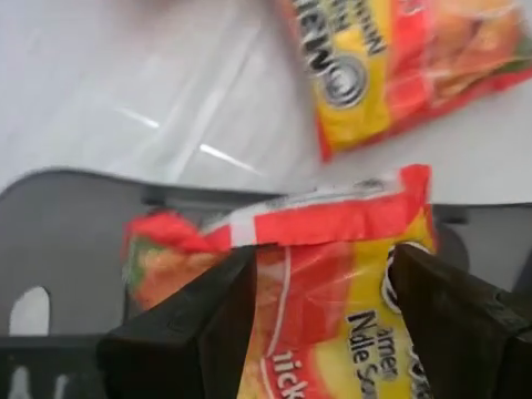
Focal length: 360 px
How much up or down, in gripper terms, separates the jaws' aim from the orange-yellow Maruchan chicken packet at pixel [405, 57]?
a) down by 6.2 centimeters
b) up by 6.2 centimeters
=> b)
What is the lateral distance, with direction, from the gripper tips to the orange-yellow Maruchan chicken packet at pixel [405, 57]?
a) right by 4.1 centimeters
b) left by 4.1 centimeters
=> a)
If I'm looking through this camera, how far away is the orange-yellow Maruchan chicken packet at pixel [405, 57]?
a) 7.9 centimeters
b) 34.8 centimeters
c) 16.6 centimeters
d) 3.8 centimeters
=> c)
